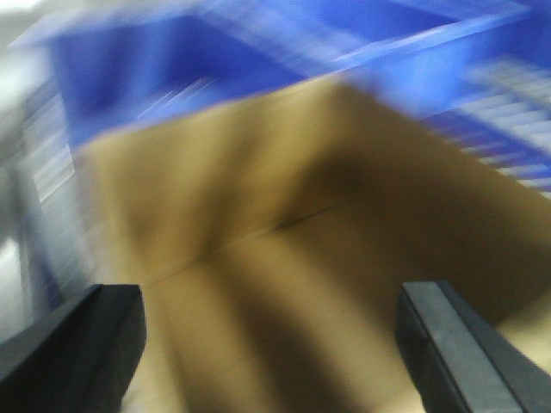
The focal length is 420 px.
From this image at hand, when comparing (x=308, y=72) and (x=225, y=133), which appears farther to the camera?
(x=308, y=72)

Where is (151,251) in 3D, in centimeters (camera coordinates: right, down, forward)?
(-12.8, 7.2, 47.9)

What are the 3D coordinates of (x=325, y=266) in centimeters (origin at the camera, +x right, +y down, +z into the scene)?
(7.6, 9.9, 53.5)

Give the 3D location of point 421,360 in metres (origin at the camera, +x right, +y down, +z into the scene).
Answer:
(0.035, 0.038, 0.095)

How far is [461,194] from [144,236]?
1.097 ft

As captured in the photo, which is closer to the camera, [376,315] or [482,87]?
[376,315]

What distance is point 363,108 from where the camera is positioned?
0.501 metres

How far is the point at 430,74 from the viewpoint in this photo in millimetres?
761

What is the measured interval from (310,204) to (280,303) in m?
0.152

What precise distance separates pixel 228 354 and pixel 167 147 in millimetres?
221

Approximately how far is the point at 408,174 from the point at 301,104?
0.490ft

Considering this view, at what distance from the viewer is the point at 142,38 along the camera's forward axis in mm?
870

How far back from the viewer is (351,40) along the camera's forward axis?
3.405 ft

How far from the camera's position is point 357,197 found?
601mm

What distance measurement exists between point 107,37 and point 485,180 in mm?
722

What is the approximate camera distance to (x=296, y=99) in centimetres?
47.1

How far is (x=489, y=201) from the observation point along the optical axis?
409 mm

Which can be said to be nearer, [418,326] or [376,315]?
[418,326]

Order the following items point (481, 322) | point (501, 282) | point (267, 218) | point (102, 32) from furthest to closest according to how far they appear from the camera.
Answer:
point (102, 32)
point (267, 218)
point (501, 282)
point (481, 322)

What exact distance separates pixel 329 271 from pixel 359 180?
132 millimetres

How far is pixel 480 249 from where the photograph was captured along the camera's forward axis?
43.9cm

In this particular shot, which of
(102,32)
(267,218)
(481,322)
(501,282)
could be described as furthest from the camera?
(102,32)

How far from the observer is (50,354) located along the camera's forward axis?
0.086 meters
